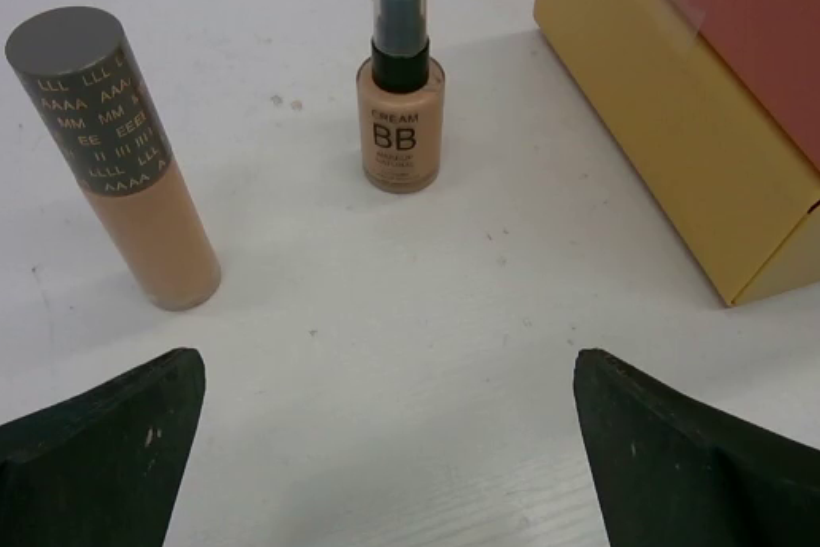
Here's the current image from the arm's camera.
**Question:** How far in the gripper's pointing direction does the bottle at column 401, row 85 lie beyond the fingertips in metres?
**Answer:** Roughly 0.131 m.

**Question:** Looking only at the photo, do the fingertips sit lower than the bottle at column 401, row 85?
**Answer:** Yes.

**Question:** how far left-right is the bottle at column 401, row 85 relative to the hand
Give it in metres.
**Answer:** Approximately 0.002 m to the right.

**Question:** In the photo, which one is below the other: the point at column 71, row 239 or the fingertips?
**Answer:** In the photo, the fingertips are below the point at column 71, row 239.

